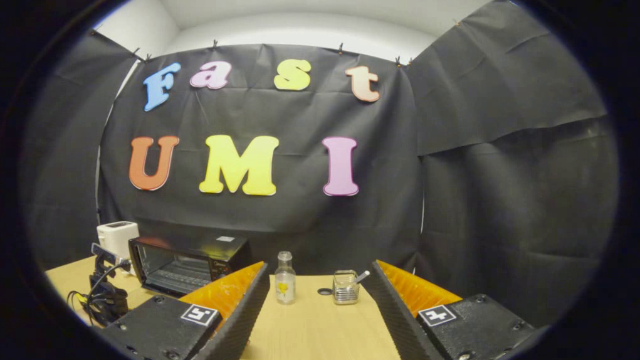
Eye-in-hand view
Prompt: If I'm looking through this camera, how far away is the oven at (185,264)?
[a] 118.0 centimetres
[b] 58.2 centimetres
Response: b

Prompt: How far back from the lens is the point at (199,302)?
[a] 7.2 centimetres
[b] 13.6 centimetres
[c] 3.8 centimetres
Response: a

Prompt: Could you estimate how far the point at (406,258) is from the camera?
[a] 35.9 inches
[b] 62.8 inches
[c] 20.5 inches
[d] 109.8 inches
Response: a

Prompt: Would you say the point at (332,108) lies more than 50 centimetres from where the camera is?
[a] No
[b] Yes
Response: b

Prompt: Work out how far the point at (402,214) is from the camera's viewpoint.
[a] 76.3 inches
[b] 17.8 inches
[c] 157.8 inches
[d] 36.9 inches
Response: d

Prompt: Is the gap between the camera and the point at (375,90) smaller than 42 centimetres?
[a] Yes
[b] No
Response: b

